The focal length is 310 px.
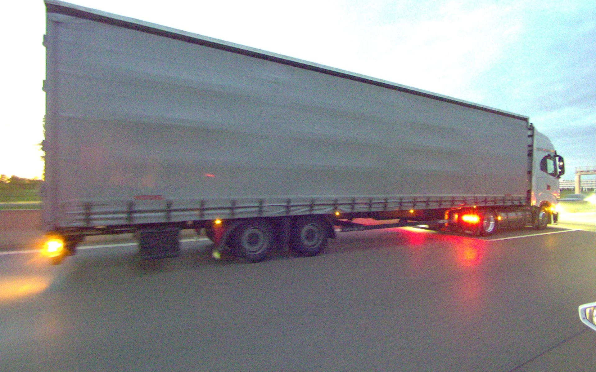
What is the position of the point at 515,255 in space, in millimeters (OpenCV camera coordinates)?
(4998, 1511, 7106)

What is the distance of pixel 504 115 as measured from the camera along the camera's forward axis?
10.1 m

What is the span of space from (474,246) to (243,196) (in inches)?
254

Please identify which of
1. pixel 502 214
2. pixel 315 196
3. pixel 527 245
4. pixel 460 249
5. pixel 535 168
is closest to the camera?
pixel 315 196

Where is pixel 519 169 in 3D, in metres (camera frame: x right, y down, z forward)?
(7.77, -0.65, 10.83)

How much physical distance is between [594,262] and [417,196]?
381 centimetres

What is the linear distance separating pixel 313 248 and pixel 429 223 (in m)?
4.20

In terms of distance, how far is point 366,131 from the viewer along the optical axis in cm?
721

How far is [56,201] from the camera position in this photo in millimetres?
4329

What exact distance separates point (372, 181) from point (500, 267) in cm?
306

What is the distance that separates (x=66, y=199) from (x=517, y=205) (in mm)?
12789

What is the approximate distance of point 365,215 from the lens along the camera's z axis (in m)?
7.56

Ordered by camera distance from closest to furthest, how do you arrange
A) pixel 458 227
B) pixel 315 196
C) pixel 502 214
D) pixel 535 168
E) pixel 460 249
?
pixel 315 196
pixel 460 249
pixel 458 227
pixel 502 214
pixel 535 168

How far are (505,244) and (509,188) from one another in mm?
3288

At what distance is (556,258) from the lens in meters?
6.94

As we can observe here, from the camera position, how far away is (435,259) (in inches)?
263

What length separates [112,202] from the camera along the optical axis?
466 cm

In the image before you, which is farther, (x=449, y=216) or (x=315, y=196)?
(x=449, y=216)

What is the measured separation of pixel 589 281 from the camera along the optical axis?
17.0 feet

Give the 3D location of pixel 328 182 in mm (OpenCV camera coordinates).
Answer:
(620, -121, 6698)

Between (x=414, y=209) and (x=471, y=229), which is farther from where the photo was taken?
(x=471, y=229)

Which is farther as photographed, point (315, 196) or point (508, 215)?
point (508, 215)

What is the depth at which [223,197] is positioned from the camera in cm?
550
